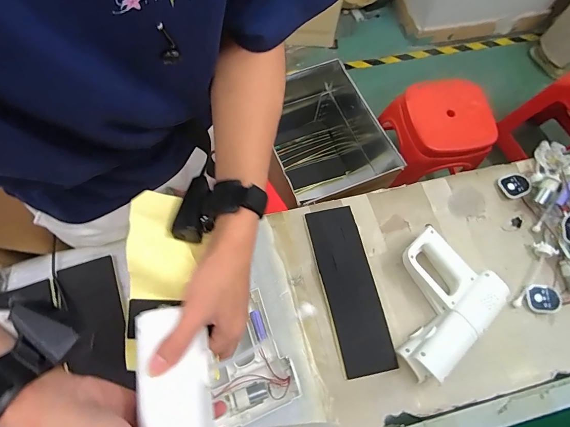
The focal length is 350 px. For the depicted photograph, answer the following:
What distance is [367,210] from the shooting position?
0.719 metres

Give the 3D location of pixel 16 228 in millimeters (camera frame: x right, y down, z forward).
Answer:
(-463, 26, 578)

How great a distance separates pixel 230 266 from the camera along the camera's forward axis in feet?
1.037

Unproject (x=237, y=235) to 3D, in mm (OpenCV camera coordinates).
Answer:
(-45, 21, 326)

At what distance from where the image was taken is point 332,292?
644mm

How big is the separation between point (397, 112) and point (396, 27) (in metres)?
1.010

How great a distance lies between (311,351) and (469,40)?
199.2 cm

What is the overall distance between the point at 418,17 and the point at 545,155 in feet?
4.595

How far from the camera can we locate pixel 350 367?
59.7 centimetres

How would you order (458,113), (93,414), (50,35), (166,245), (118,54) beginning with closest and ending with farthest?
(50,35) < (118,54) < (93,414) < (166,245) < (458,113)

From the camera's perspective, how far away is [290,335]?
0.605 meters

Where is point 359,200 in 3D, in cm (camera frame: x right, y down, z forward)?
(15.2, -2.6, 72.2)

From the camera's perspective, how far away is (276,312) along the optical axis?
24.38 inches

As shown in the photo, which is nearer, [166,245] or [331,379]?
[166,245]

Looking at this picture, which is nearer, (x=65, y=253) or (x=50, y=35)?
(x=50, y=35)

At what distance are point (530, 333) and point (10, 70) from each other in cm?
80.6

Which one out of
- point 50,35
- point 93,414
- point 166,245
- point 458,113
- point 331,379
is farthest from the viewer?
point 458,113

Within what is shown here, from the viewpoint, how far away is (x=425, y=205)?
29.04 inches

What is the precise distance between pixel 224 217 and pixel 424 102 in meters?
1.121

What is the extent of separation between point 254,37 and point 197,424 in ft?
1.131

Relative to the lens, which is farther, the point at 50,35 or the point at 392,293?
the point at 392,293

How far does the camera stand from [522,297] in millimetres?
663

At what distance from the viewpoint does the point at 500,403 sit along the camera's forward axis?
0.595 metres
